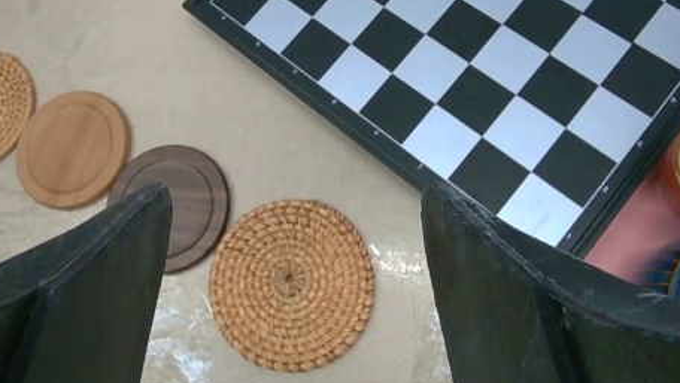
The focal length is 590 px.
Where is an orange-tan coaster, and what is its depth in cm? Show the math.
Position in the image: (72, 154)
Opposite edges: (38, 200), (106, 98)
Apparent size = √((106 - 38)² + (200 - 98)²) = 123 px
Physical size ≈ 8.8 cm
Depth = focal length × physical size / apparent size = 590 × 8.8 / 123 = 42.2 cm
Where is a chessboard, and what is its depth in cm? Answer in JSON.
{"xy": [513, 26], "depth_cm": 38.3}
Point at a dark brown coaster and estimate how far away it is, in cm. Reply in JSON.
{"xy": [194, 182], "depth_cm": 40.5}
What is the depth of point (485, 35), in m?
0.385
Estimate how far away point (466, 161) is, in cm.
36.1
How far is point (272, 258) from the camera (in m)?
0.379
